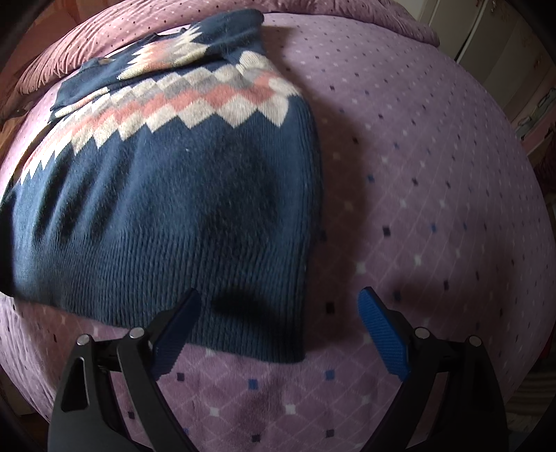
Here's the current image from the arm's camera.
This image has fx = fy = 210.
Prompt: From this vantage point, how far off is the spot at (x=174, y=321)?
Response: 78 millimetres from the camera.

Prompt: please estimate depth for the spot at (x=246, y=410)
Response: Depth: 104 millimetres.

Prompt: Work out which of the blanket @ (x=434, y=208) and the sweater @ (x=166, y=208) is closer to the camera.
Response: Pretty sure it's the sweater.

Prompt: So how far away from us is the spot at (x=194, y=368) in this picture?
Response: 114 millimetres, roughly.

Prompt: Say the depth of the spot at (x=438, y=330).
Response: About 120 millimetres from the camera.

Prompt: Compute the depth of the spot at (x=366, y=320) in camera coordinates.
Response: Close to 101 millimetres.

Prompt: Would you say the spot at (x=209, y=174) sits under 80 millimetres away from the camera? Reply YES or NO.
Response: NO

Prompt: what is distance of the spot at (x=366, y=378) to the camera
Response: It's roughly 113 millimetres from the lens.

